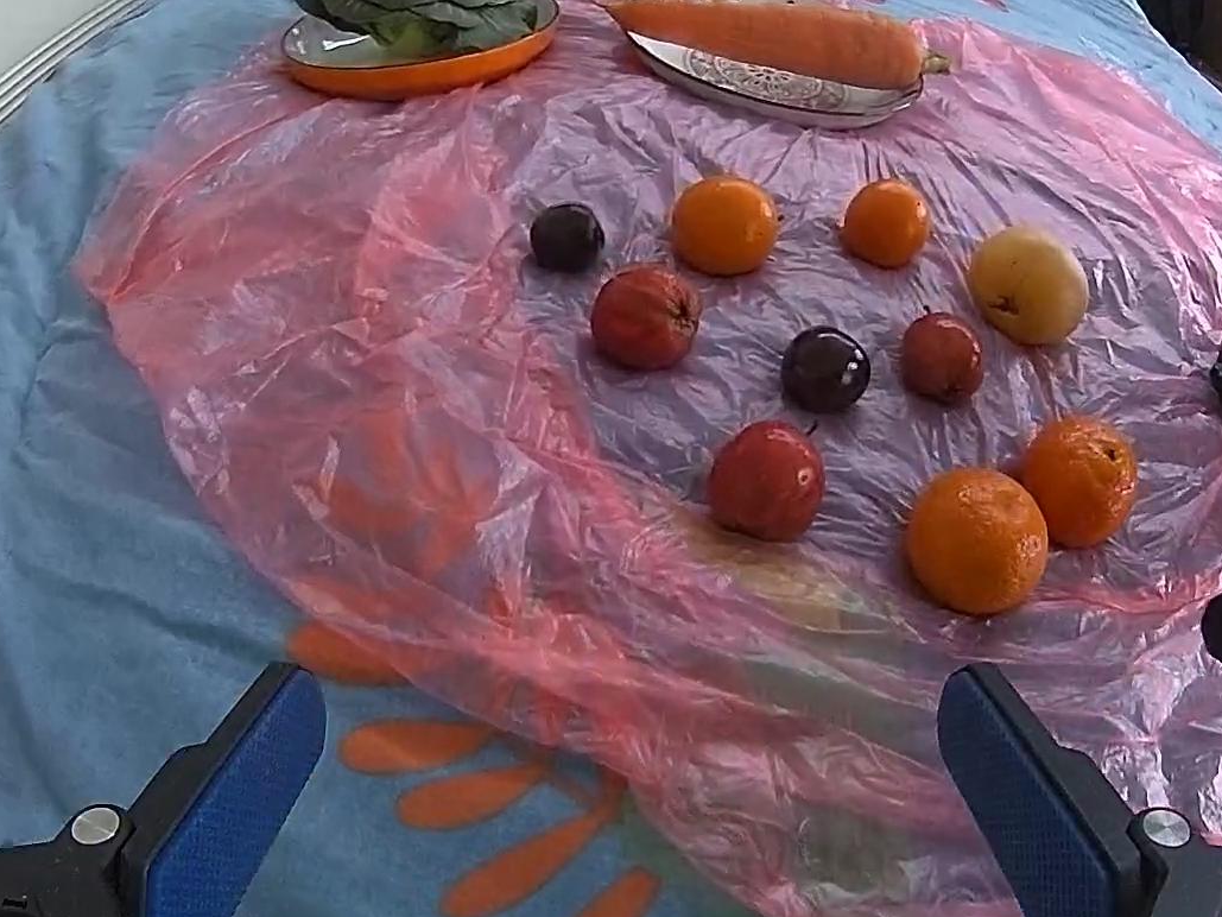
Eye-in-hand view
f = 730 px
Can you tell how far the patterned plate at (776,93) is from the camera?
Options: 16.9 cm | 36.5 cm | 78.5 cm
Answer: 36.5 cm
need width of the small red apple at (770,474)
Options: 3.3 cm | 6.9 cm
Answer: 3.3 cm
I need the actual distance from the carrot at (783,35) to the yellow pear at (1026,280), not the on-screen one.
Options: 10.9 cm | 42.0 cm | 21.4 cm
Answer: 21.4 cm
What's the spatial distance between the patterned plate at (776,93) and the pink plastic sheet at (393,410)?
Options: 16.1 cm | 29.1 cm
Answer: 29.1 cm
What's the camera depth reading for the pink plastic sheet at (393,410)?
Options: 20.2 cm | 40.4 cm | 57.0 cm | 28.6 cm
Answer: 20.2 cm
